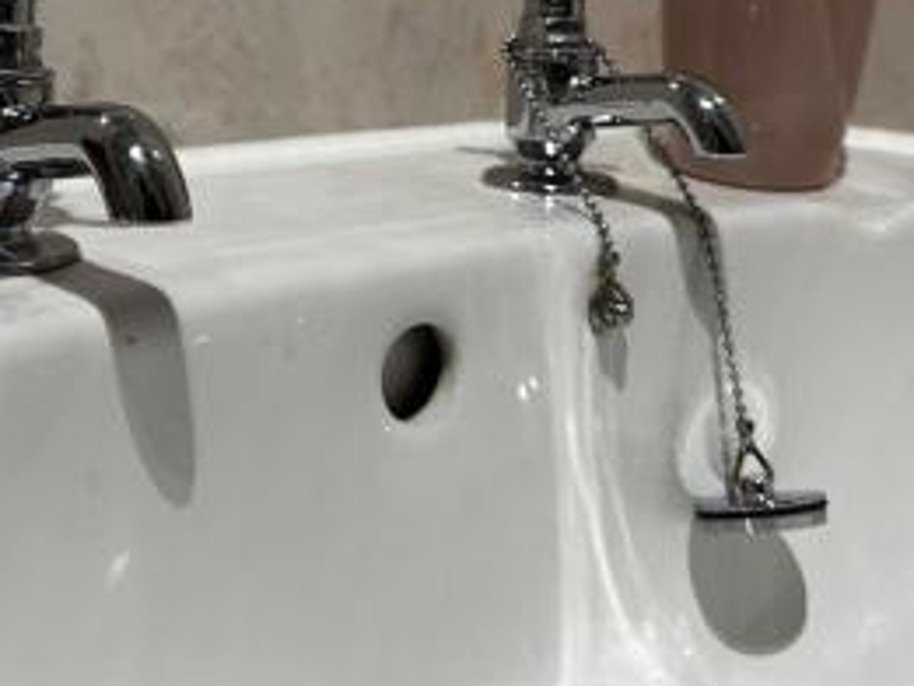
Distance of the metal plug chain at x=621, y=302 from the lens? approximately 0.716 m
